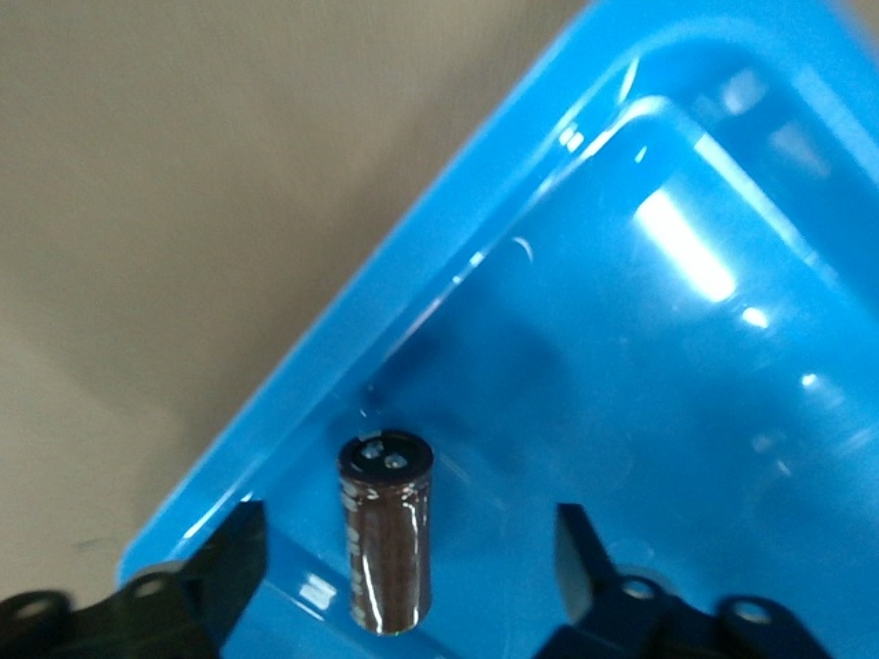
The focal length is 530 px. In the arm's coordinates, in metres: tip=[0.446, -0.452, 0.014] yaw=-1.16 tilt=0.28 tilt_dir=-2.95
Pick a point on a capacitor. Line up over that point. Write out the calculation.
Capacitor: at (386, 530)
Spot straight below the gripper: (410, 536)
Gap right in the image ≈ -0.007 m
Gap up in the image ≈ 0.005 m
Image right, in the arm's axes = (cos(yaw), sin(yaw)) = (cos(-1.16), sin(-1.16)) = (0.399, -0.917)
Image up, in the arm's axes = (-sin(yaw), cos(yaw)) = (0.917, 0.399)
Move = gap right × image right + gap up × image up = -0.007 × (0.399, -0.917) + 0.005 × (0.917, 0.399) = (0.002, 0.008) m
New position = tip + move = (0.446, -0.452) + (0.002, 0.008) = (0.448, -0.444) m
Distance to move = √(0.002² + 0.008²) = 0.008 m
Lined up to begin with (within 0.02 m)? 0.008 < 0.02, so yes
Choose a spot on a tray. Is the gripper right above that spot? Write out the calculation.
Tray: at (276, 413)
Spot straight below the gripper: (410, 536)
Gap right in the image ≈ -0.033 m
Gap up in the image ≈ 0.047 m
Image right, in the arm's axes = (cos(yaw), sin(yaw)) = (cos(-1.16), sin(-1.16)) = (0.399, -0.917)
Image up, in the arm's axes = (-sin(yaw), cos(yaw)) = (0.917, 0.399)
Move = gap right × image right + gap up × image up = -0.033 × (0.399, -0.917) + 0.047 × (0.917, 0.399) = (0.030, 0.049) m
New position = tip + move = (0.446, -0.452) + (0.030, 0.049) = (0.476, -0.403) m
Distance to move = √(0.030² + 0.049²) = 0.057 m
Lined up (within 0.02 m)? 0.057 ≥ 0.02, so no
